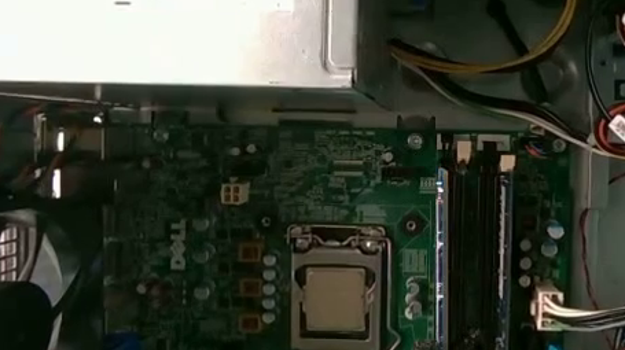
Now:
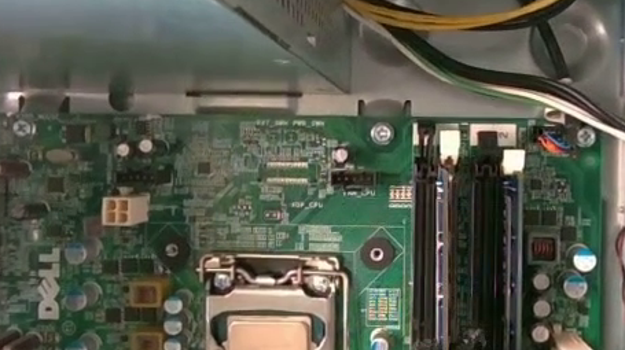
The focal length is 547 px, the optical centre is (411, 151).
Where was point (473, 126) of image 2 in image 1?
[479, 137]
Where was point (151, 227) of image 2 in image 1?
[250, 205]
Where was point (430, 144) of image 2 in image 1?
[450, 149]
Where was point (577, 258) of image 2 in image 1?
[550, 229]
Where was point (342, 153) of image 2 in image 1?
[389, 155]
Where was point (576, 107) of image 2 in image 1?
[552, 125]
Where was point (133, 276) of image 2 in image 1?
[239, 240]
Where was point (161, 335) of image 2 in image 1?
[260, 281]
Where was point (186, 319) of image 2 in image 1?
[276, 269]
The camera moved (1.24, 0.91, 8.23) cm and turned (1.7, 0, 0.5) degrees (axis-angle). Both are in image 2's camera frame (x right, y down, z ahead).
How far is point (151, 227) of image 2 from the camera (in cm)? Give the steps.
Same point in image 1: (250, 205)
Lens distortion: small
Without the rotation = (250, 205) rotated by (-1.7, 0, -0.5) degrees = (250, 223)
Shift in x = 250 - 151 = 99 px
Pixels from centre = 250 - 411 = -161 px
Depth = (focal length × move right - pixels from centre × move ahead) / shift = (547 × 1.24 - (-161) × 8.23) / 99 = (678.28 - (-1325.03)) / 99 = 2003.31 / 99 = 20.2 cm
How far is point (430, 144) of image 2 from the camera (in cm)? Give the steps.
Same point in image 1: (450, 149)
Lens distortion: small
Without the rotation = (450, 149) rotated by (-1.7, 0, -0.5) degrees = (450, 165)
Shift in y = 165 - 144 = 21 px
Pixels from centre = 165 - 151 = 14 px
Depth = (focal length × move down - pixels from centre × move ahead) / shift = (547 × 0.91 - 14 × 8.23) / 21 = (497.77 - 115.22) / 21 = 382.55 / 21 = 18.2 cm
